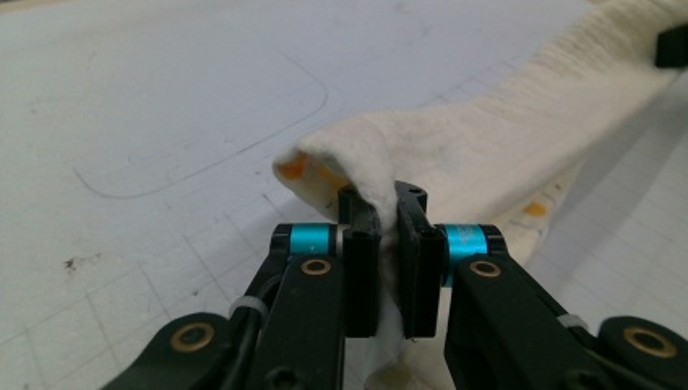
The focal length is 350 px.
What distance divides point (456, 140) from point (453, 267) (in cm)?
12.1

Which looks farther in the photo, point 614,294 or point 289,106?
point 289,106

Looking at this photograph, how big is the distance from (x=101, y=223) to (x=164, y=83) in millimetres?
106

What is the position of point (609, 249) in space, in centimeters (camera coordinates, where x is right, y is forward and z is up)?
(12.5, 16.5, -2.6)

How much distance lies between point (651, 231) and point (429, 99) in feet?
0.455

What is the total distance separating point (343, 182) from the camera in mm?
124

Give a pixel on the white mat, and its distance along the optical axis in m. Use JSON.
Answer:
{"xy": [146, 90], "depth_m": 0.214}

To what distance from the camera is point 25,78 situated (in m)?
0.212

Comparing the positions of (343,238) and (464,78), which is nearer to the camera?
(343,238)

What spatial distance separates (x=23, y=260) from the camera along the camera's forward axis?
0.457ft

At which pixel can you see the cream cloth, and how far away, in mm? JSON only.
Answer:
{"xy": [503, 138], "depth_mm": 190}

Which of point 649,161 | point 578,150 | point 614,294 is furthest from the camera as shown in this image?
point 649,161

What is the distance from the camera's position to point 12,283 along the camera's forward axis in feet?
0.438

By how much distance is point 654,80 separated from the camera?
8.65 inches

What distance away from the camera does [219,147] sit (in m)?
0.188

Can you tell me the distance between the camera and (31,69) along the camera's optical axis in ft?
0.718

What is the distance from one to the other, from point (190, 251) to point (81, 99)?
131 mm

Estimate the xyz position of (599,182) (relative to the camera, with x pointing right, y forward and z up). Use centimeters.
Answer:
(14.2, 19.4, 0.7)

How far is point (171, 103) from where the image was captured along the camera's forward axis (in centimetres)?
20.8
